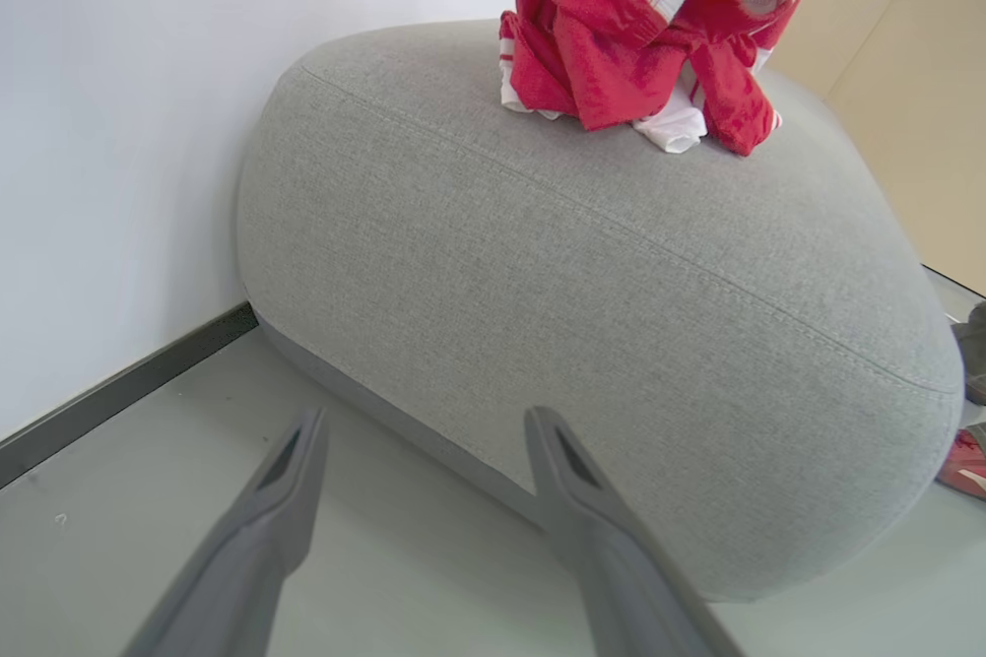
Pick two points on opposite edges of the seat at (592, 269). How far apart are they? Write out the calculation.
Actual span: about 49.4 cm
Edges: (258, 120), (956, 431)
Apparent span = sqrt((956 - 258)^2 + (431 - 120)^2) = 764 px
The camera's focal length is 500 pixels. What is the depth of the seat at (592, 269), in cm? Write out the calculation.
Depth = focal length * actual span / apparent span = 500 * 49.4 / 764 = 32.3 cm
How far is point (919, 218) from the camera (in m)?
1.449
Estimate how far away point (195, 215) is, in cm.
44.7
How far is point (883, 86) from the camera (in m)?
1.342
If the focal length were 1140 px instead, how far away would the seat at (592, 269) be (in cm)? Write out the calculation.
Depth = focal length * actual span / apparent span = 1140 * 49.4 / 764 = 73.7 cm
